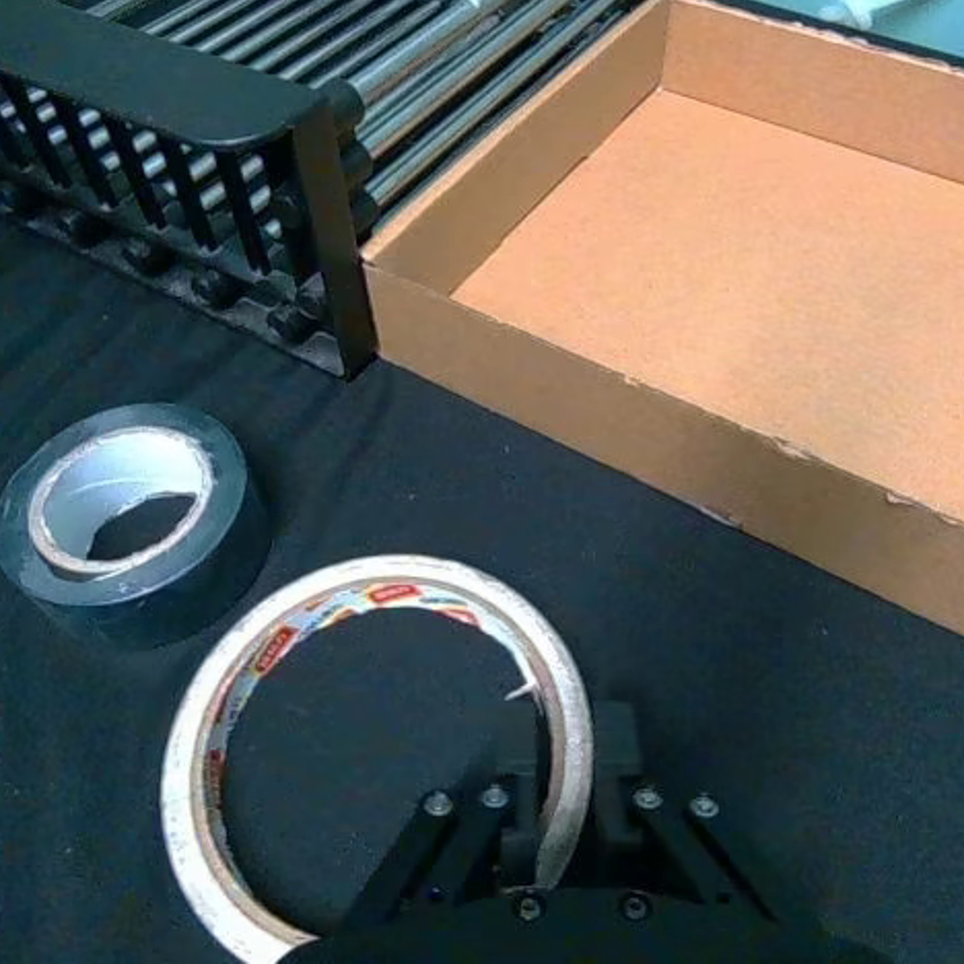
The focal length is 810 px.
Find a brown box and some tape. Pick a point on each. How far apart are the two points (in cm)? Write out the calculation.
Brown box: at (845, 289), depth ≈ 27.6 cm
Tape: at (130, 454), depth ≈ 21.2 cm
Gap in the image plane ≈ 22.0 cm
Depth gap = 27.6 - 21.2 = 6.4 cm
Total distance = √(gap in the image plane² + depth gap²) = √(22.0² + 6.4²) = 22.9 cm
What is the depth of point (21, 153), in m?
0.278
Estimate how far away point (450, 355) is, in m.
0.233
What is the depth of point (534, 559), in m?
0.212
